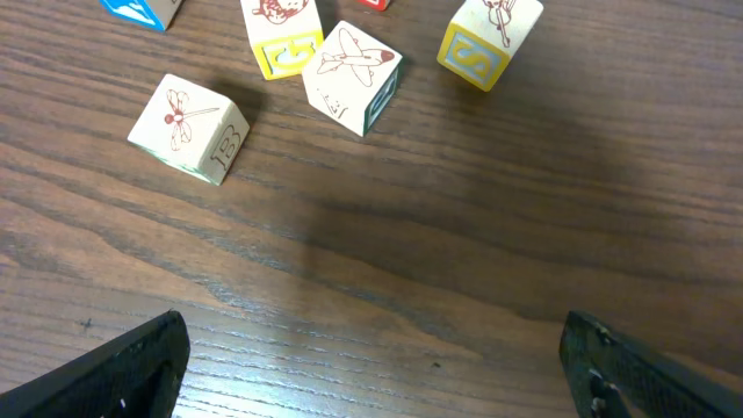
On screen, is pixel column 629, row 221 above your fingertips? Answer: yes
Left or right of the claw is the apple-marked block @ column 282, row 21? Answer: left
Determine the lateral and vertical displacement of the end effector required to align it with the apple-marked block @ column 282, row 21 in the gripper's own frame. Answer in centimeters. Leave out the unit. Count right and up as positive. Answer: (-4, 8)
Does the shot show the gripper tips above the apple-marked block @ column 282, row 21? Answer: no
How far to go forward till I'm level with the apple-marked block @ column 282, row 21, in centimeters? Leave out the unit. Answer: 10
